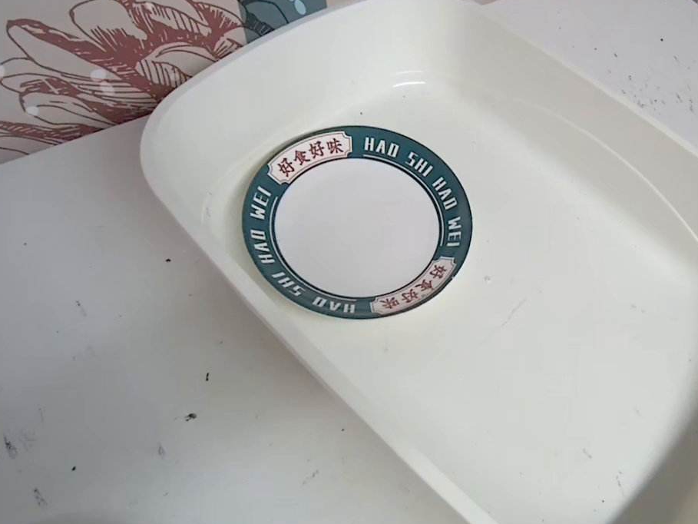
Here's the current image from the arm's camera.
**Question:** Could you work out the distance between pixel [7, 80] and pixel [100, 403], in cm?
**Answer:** 24 centimeters

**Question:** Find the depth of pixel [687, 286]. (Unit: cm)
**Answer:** 40 centimeters

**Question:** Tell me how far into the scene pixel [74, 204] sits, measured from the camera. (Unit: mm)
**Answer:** 457 millimeters

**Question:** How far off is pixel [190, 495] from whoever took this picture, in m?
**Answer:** 0.34 meters

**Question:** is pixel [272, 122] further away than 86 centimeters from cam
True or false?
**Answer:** false

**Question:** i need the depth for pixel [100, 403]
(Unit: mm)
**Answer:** 375 millimeters

